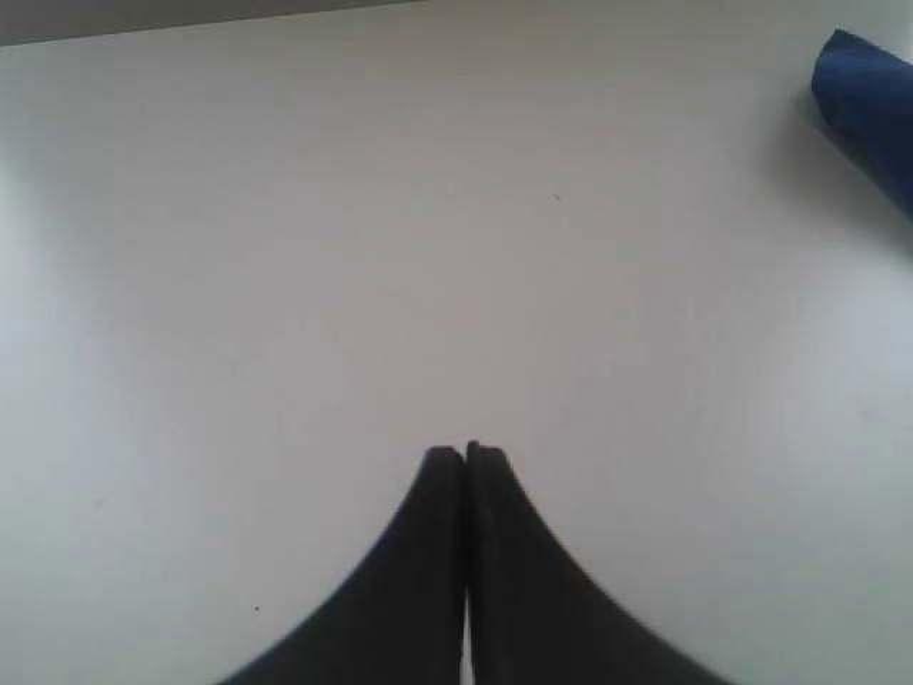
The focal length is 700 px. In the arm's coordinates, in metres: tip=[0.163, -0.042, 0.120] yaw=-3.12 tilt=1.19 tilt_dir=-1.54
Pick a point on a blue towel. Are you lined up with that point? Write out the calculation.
Blue towel: at (869, 107)
Going straight down, the gripper lands: below the picture
Offset right in the picture ≈ 0.238 m
Offset up in the picture ≈ 0.317 m
Picture right, in the arm's axes = (cos(yaw), sin(yaw)) = (cos(-3.12), sin(-3.12)) = (-1.000, -0.022)
Picture up, in the arm's axes = (-sin(yaw), cos(yaw)) = (0.022, -1.000)
Move = offset right × picture right + offset up × picture up = 0.238 × (-1.000, -0.022) + 0.317 × (0.022, -1.000) = (-0.231, -0.322) m
Target = tip + move = (0.163, -0.042) + (-0.231, -0.322) = (-0.068, -0.364) m
Distance to move = √((-0.231)² + (-0.322)²) = 0.396 m
Lined up (within 0.02 m)? 0.396 ≥ 0.02, so no
